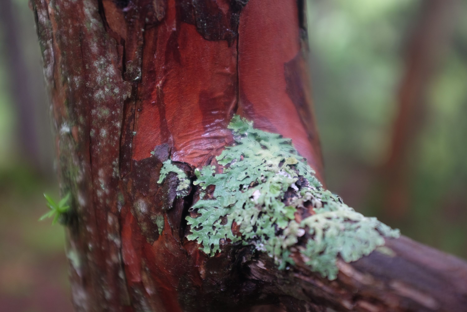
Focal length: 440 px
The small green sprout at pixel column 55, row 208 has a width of 1.2cm.
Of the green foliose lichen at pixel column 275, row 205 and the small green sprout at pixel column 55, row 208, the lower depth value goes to the green foliose lichen.
